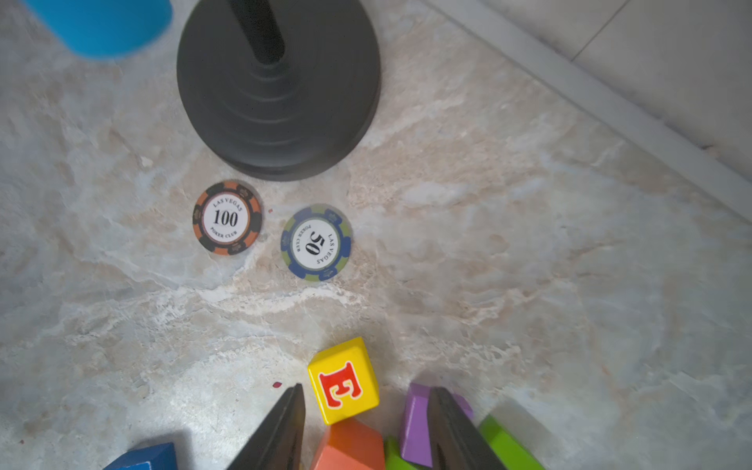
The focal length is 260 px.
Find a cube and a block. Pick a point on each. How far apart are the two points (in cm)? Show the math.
Cube: pixel (413, 433), depth ~ 13.1 cm
Block: pixel (340, 369), depth ~ 13.0 cm
Gap in the image plane ~ 4.7 cm
Depth gap = 13.1 - 13.0 = 0.1 cm
Total distance = sqrt(gap in the image plane**2 + depth gap**2) = sqrt(4.7**2 + 0.1**2) = 4.7 cm
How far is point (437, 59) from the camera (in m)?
0.163
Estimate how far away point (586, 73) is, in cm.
16.1
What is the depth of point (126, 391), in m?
0.157
